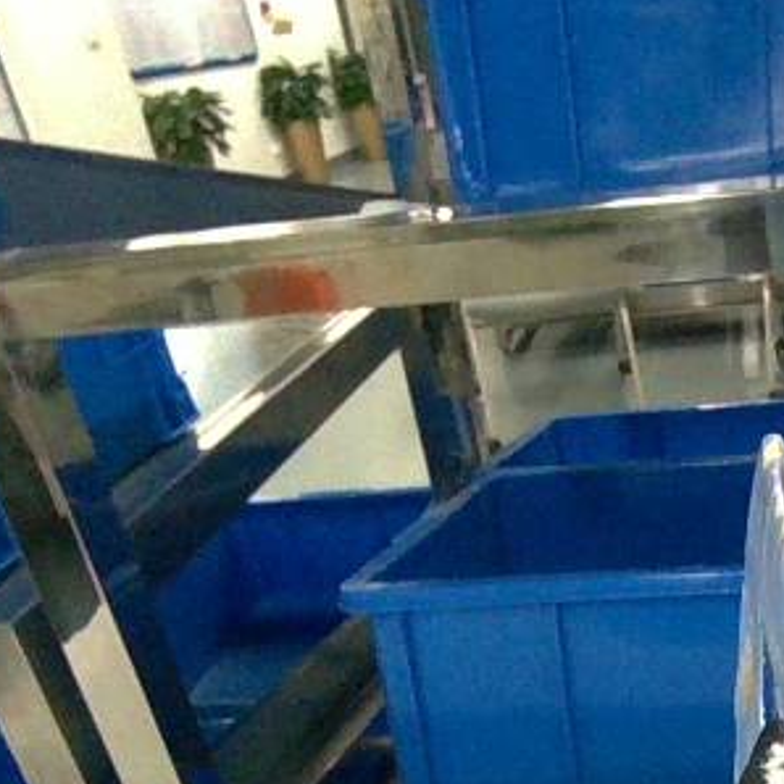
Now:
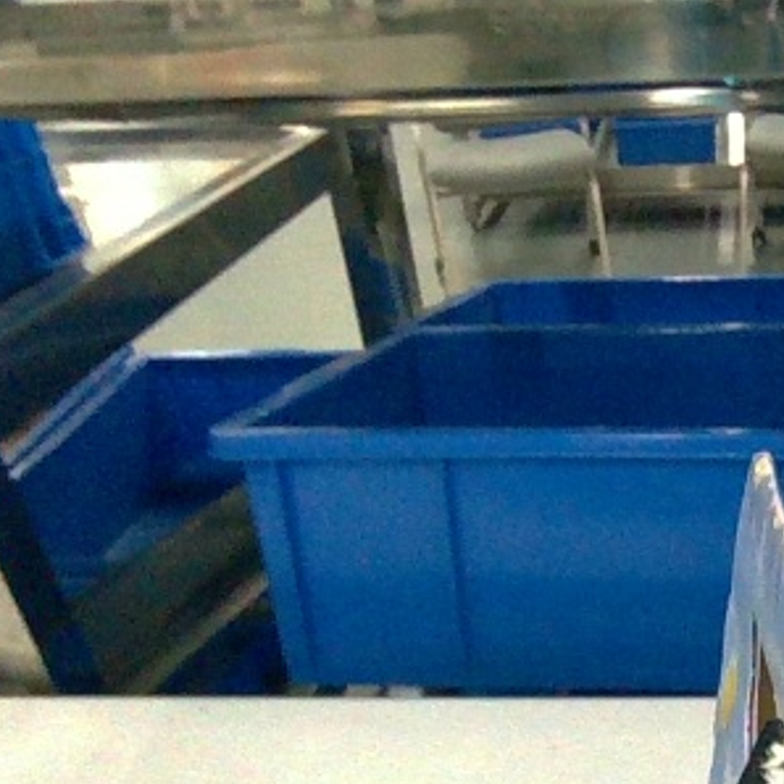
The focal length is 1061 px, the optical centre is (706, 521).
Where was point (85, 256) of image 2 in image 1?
[200, 425]
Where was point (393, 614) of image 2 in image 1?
[509, 748]
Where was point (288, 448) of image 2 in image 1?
[409, 600]
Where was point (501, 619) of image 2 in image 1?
[611, 748]
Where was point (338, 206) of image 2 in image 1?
[406, 351]
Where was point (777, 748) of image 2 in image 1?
on the gripper
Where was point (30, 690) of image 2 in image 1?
out of view
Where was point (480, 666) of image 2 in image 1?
out of view
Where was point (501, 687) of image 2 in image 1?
out of view
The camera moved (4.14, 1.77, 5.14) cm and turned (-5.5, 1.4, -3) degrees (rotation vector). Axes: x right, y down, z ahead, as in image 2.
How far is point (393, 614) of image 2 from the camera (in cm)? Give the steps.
Match in image 1: (509, 748)
Lens distortion: small
With the camera's turn undone = (509, 748) rotated by (5.5, -1.4, 3) degrees = (476, 633)
Disparity in x = 476 - 393 = 83 px
Pixels from centre = 476 - 706 = -230 px
Depth = (focal length * move right - pixels from centre * move ahead) / disparity = (1061 * 4.14 - (-230) * 5.14) / 83 = (4392.54 - (-1182.2)) / 83 = 5574.74 / 83 = 67.2 cm
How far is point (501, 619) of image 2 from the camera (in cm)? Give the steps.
Match in image 1: (611, 748)
Lens distortion: small
With the camera's turn undone = (611, 748) rotated by (5.5, -1.4, 3) degrees = (578, 638)
Disparity in x = 578 - 501 = 77 px
Pixels from centre = 578 - 706 = -128 px
Depth = (focal length * move right - pixels from centre * move ahead) / disparity = (1061 * 4.14 - (-128) * 5.14) / 77 = (4392.54 - (-657.92)) / 77 = 5050.46 / 77 = 65.6 cm
